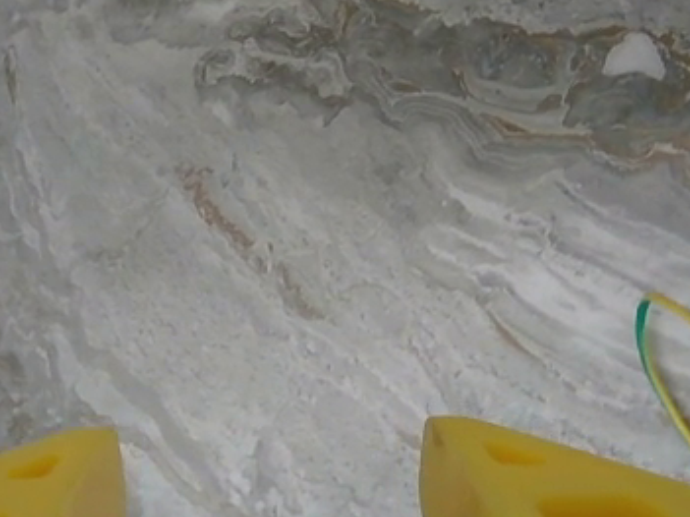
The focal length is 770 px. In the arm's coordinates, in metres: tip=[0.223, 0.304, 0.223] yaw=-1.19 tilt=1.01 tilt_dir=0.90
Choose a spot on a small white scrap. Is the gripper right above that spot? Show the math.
Small white scrap: pixel (637, 57)
Where the gripper would land: (672, 462)
Gap right in the image ≈ 0.017 m (measured parallel to the ground, though from here the point appears left of the landing spot)
Gap up in the image ≈ 0.139 m
Image right, in the arm's axes = (cos(yaw), sin(yaw)) = (cos(-1.19), sin(-1.19)) = (0.372, -0.928)
Image up, in the arm's axes = (-sin(yaw), cos(yaw)) = (0.928, 0.372)
Move = gap right * image right + gap up * image up = 0.017 * (0.372, -0.928) + 0.139 * (0.928, 0.372) = (0.135, 0.036) m
New position = tip + move = (0.223, 0.304) + (0.135, 0.036) = (0.358, 0.340) m
Distance to move = sqrt(0.135^2 + 0.036^2) = 0.140 m
Lined up (within 0.02 m)? 0.140 >= 0.02, so no
